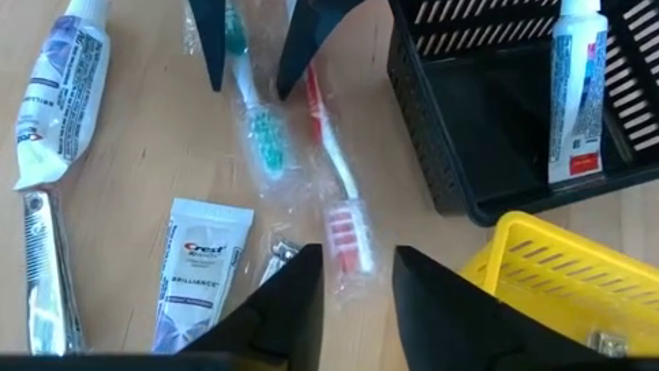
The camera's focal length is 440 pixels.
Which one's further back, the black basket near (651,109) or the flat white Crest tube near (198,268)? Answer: the black basket
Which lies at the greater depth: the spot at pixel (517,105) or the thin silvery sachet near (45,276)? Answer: the spot at pixel (517,105)
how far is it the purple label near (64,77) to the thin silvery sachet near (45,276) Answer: 8.4 cm
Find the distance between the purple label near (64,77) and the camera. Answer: 18.7 cm
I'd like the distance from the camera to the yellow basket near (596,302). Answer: 20.1 cm
